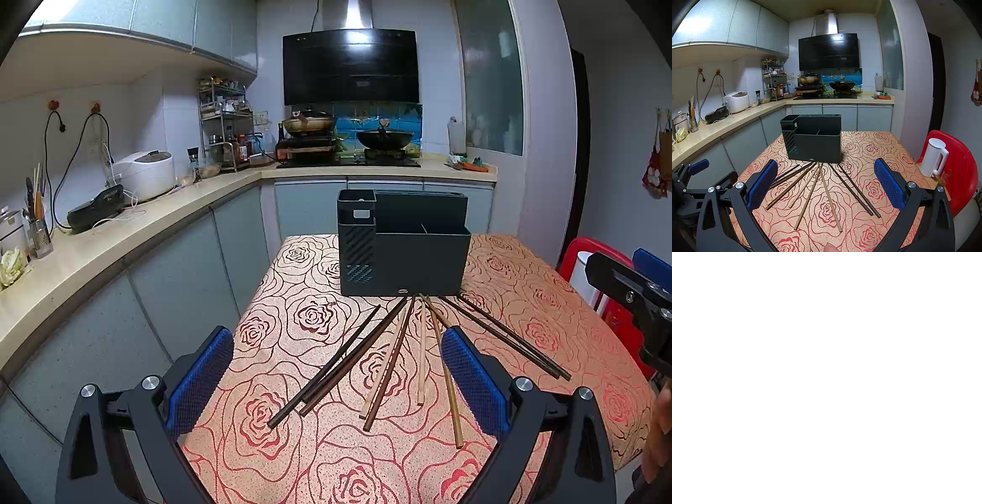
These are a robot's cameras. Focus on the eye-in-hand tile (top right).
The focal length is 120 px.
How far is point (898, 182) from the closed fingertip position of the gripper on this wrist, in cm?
8.0

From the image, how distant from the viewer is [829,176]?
35.8 centimetres

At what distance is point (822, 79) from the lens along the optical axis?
1666mm

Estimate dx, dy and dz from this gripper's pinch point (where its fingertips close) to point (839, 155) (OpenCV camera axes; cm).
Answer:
(4.7, 6.0, 27.8)

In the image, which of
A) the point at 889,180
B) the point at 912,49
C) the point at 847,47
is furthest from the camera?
the point at 847,47

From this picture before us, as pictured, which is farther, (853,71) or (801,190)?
(853,71)

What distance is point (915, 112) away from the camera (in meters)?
0.792

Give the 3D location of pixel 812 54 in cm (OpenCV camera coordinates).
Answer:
(-19.3, -101.0, 143.5)

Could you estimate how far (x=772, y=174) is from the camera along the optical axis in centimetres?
9.5

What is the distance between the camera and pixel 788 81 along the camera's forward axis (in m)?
1.751

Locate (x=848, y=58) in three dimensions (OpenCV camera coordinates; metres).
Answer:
(0.291, -0.909, 1.375)

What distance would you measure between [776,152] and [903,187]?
53.0cm

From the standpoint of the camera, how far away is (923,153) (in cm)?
69.1

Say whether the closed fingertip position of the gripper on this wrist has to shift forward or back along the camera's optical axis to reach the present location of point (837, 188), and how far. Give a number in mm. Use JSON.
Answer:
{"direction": "forward", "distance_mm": 181}

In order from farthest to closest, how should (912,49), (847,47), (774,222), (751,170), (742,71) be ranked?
(847,47), (742,71), (912,49), (751,170), (774,222)

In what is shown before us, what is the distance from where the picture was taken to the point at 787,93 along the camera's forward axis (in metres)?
1.533

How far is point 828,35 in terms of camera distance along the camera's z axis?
1287 mm

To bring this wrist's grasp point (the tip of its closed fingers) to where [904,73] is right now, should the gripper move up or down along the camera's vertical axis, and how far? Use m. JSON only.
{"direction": "up", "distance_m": 0.461}

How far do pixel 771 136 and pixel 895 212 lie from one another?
3.742 feet

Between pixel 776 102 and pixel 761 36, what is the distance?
2.824 ft

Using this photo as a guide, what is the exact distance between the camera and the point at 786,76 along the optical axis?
5.610 feet

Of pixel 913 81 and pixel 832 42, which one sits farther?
pixel 832 42

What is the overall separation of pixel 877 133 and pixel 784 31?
1926 millimetres

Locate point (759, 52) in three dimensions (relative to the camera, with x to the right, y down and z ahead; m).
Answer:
(-0.793, -0.884, 1.041)

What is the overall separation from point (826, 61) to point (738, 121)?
130.9 centimetres

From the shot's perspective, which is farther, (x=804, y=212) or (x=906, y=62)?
(x=906, y=62)
